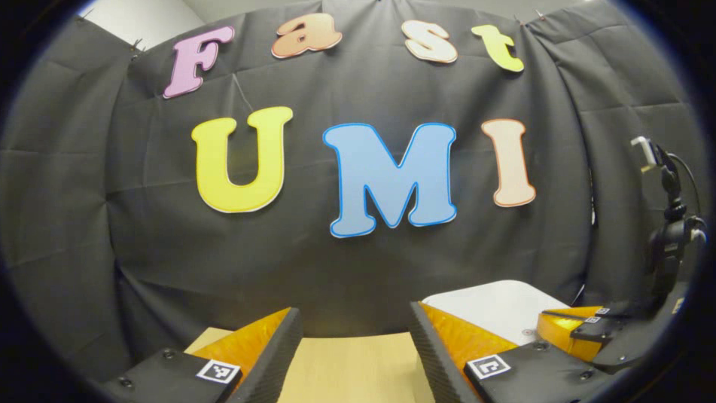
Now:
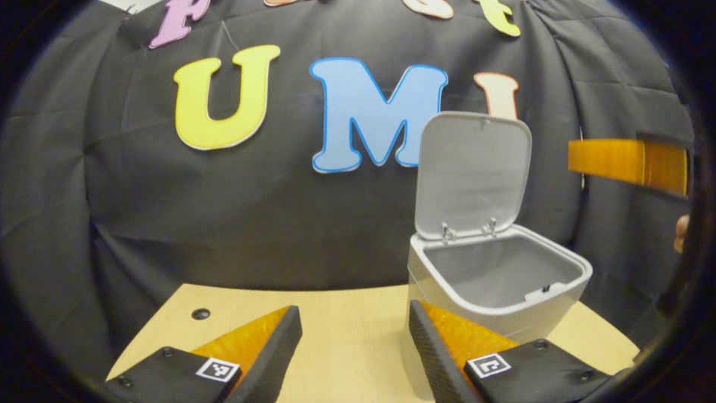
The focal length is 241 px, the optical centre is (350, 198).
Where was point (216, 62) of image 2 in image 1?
[231, 122]
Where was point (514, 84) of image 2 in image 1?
[521, 128]
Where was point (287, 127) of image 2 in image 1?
[304, 193]
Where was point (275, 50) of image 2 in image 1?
[287, 112]
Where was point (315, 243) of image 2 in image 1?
[335, 298]
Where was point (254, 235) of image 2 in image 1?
[278, 290]
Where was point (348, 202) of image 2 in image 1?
[365, 261]
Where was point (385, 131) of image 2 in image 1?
[398, 195]
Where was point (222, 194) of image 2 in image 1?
[246, 253]
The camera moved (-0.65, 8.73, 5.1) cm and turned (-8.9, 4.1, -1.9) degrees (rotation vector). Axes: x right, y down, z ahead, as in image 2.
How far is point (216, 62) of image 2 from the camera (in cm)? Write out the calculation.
Match in image 1: (231, 122)
Lens distortion: too large to triangulate
Estimated depth ≈ 53.6 cm
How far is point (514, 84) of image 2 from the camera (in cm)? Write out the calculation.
Match in image 1: (521, 128)
Lens distortion: too large to triangulate
Estimated depth ≈ 63.3 cm
